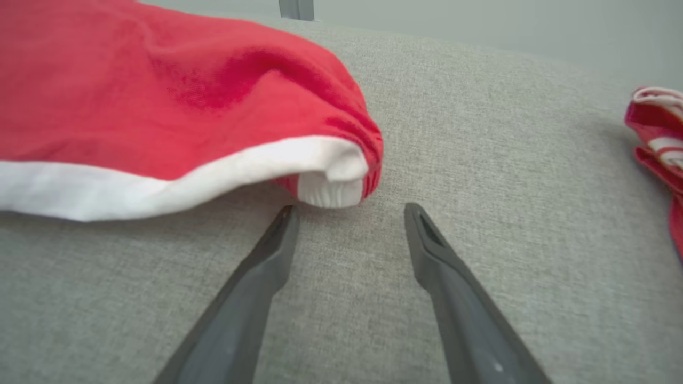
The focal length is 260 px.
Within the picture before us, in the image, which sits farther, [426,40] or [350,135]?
[426,40]

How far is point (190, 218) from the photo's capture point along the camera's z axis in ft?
0.36

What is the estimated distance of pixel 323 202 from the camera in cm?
8.8

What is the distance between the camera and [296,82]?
81 millimetres

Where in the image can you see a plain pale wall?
(479, 21)

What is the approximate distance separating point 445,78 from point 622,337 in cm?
16.3

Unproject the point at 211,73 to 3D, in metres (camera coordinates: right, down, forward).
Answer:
(-0.047, -0.042, 0.094)

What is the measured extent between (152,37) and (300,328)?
13.1cm

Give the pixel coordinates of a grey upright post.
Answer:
(288, 8)

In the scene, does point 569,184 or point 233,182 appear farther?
point 569,184

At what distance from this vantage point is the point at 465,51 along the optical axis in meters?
0.22

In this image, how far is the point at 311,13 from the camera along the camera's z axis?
511mm

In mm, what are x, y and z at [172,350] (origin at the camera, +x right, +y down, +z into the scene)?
(-55, 52, 83)

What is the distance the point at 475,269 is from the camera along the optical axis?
10.0 centimetres

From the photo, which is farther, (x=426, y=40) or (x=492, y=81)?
(x=426, y=40)

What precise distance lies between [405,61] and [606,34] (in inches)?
18.27

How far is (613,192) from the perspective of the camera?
0.12m

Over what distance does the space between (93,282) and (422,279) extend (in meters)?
0.12

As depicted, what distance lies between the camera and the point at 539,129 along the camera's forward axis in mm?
149
